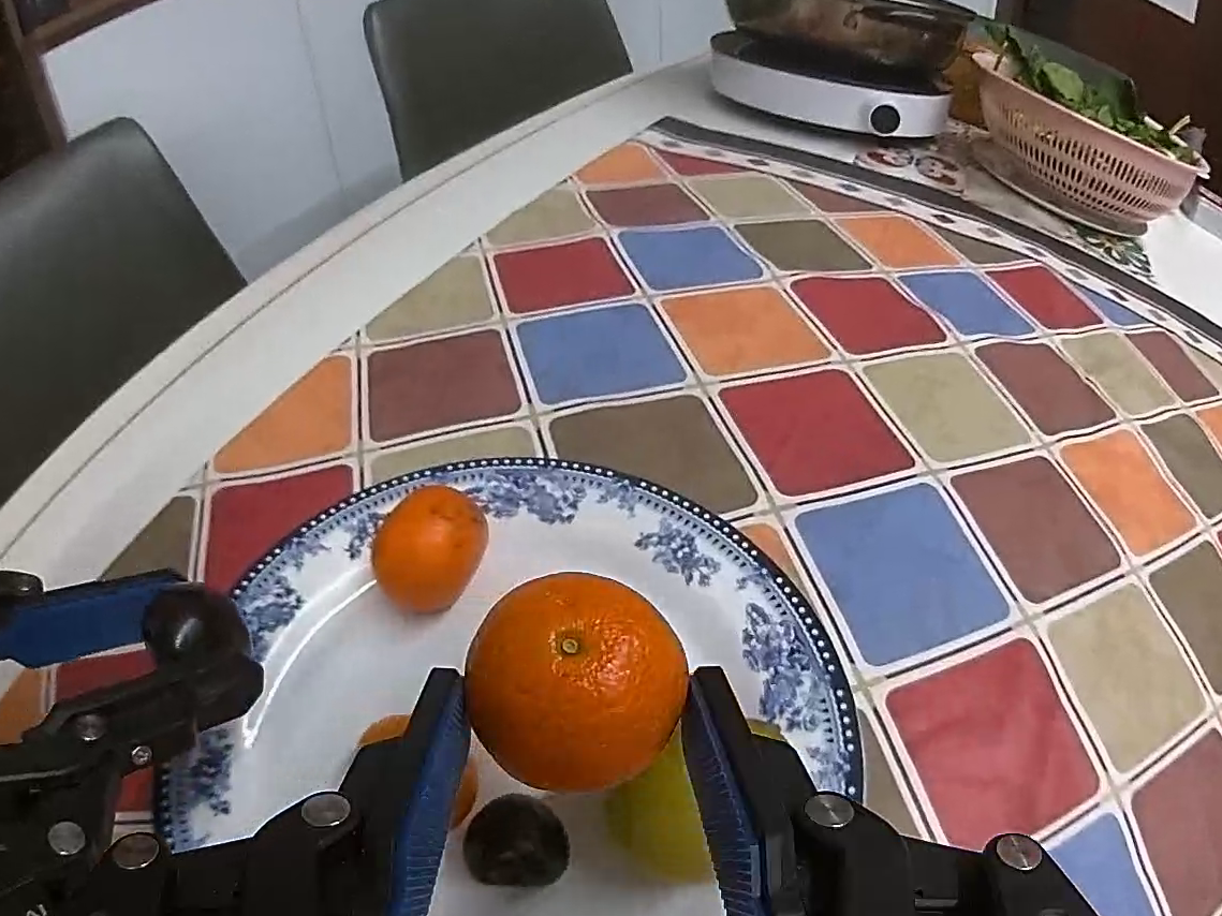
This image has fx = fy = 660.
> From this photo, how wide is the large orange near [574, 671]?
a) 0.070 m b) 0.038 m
b
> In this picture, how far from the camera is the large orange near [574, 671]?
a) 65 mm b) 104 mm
b
